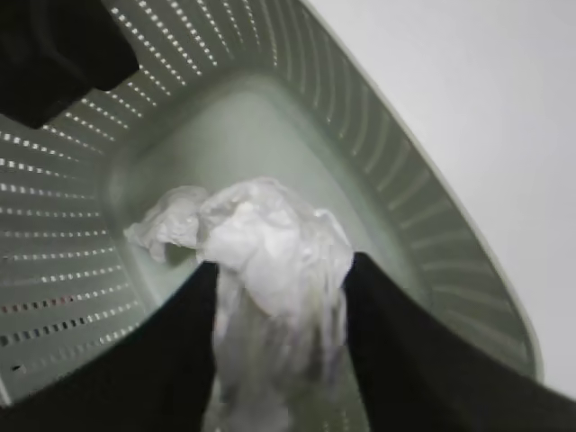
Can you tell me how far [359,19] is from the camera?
12.46 inches

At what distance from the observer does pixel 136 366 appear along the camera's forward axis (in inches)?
2.80

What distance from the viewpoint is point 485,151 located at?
0.943ft

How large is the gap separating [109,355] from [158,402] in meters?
0.015

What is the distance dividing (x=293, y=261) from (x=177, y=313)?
0.124 feet

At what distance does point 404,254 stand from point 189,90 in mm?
183

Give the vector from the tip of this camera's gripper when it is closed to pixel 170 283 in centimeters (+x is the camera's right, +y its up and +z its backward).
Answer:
(-8.0, -3.2, -18.2)

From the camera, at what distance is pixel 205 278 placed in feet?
0.339

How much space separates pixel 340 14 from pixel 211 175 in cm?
14.8

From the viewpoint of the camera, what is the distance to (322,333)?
11.5 cm

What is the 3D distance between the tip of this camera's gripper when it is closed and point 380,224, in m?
0.180

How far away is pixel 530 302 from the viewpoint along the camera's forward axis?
0.269 m

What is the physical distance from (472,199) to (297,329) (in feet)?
0.678

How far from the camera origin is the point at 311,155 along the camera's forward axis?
304mm

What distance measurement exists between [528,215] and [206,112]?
0.223 metres

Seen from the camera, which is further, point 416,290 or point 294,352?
point 416,290

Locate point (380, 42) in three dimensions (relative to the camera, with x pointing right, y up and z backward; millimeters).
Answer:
(63, 110, -311)

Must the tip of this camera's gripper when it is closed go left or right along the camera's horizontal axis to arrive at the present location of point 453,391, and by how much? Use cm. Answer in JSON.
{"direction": "right", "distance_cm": 2.4}

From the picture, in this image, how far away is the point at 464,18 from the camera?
30.5 centimetres

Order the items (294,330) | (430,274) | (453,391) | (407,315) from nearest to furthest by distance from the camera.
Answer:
(453,391) → (407,315) → (294,330) → (430,274)

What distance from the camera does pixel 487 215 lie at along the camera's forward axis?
28.1cm

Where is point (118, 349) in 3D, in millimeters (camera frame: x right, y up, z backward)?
(-30, -26, -77)

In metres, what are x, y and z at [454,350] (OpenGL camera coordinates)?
(0.028, -0.025, -0.075)

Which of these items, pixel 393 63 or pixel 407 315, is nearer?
pixel 407 315

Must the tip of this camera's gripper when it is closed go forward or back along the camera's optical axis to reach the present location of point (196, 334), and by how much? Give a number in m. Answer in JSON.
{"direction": "back", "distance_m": 0.030}

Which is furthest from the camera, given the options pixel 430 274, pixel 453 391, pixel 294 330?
pixel 430 274

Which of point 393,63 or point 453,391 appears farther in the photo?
point 393,63
